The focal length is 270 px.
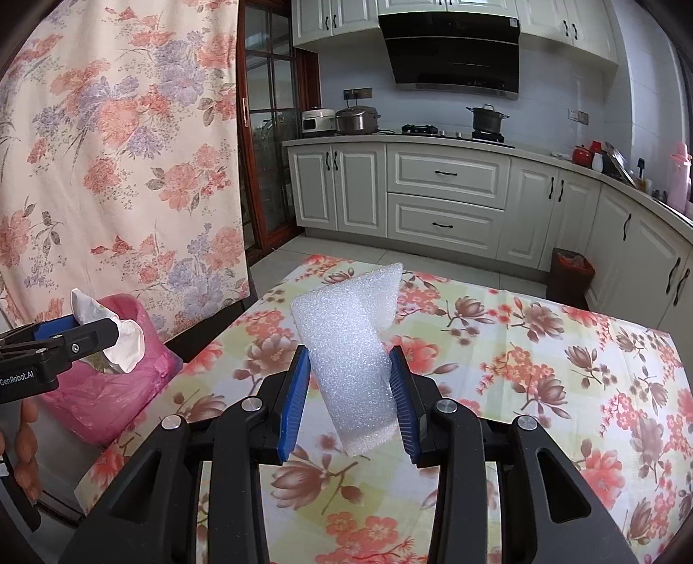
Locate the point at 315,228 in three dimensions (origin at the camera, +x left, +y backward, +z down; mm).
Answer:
(241, -2090, -418)

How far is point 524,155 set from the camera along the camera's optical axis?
1.108 m

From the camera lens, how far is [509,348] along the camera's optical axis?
29.9 cm

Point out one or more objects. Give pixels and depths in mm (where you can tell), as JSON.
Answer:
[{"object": "small dark floor bin", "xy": [571, 274], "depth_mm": 1064}, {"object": "floral curtain", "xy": [114, 151]}, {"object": "floral cloth", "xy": [522, 371], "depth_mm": 266}, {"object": "cup", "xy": [122, 340], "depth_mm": 139}]

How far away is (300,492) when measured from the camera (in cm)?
18.2

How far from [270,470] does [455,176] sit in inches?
62.39

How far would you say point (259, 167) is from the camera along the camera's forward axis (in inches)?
73.27

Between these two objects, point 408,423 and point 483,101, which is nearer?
point 408,423

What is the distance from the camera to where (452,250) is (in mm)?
1632

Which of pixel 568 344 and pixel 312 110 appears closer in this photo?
pixel 568 344

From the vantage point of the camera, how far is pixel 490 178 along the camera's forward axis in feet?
4.226

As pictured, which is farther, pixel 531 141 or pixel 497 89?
pixel 531 141

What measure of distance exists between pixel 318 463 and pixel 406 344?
18.1cm

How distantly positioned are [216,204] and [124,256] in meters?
0.281

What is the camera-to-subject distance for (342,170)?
1.710 metres

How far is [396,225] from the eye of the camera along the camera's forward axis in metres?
1.739

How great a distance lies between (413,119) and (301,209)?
3.713 feet

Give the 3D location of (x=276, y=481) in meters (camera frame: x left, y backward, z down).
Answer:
(0.065, -0.191, 0.181)
